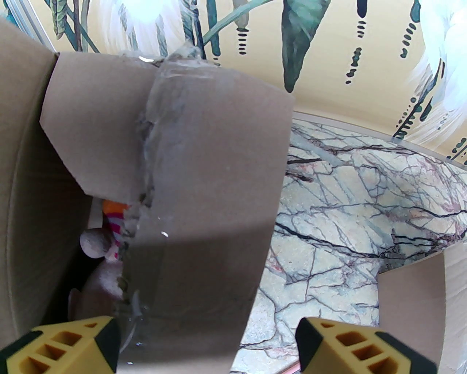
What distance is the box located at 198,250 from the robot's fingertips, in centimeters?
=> roughly 2.7 cm
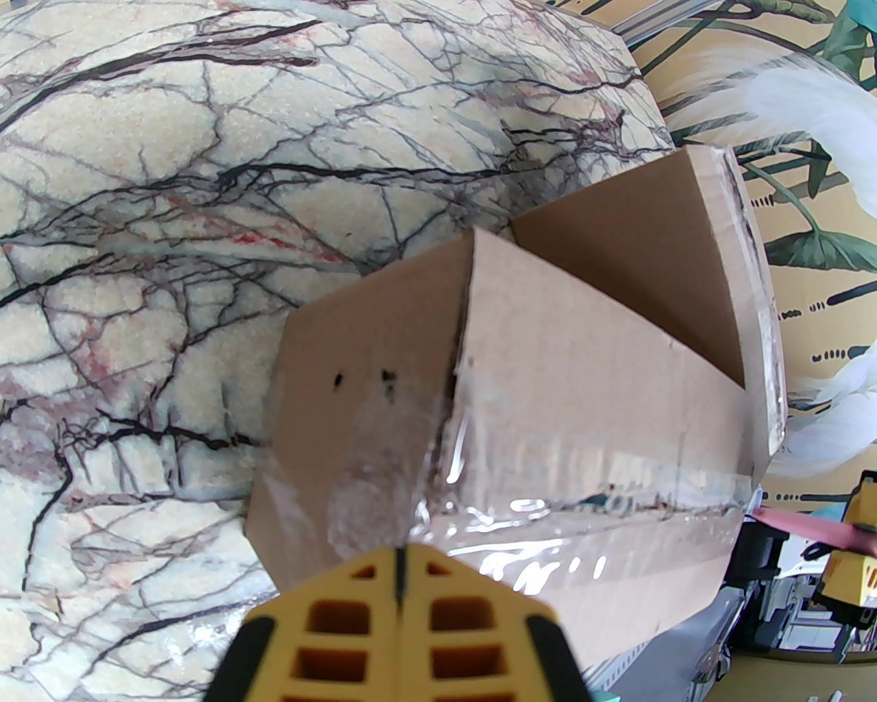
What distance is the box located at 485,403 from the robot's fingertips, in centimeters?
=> roughly 4.2 cm
